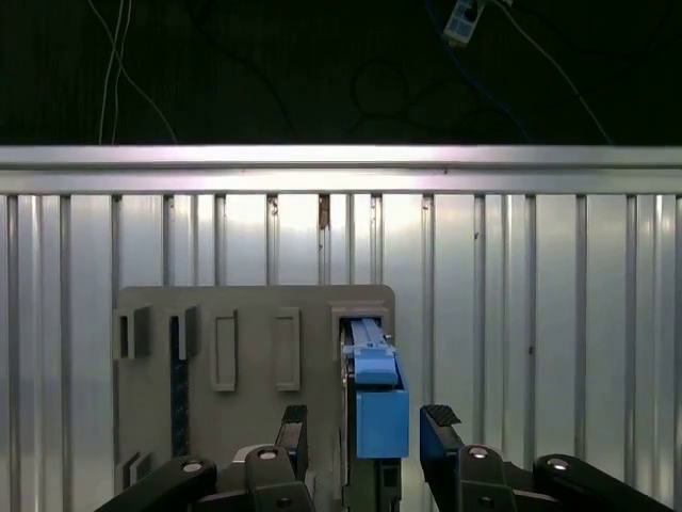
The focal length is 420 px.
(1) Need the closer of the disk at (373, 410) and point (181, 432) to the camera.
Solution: Closer: the disk at (373, 410)
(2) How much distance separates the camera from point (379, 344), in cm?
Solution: Estimated at 19.3 cm.
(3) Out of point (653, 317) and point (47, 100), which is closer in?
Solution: Should be point (653, 317).
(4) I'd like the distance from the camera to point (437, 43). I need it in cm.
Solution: Approximately 112.8 cm.
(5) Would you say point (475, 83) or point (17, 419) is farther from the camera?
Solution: My answer is point (475, 83).
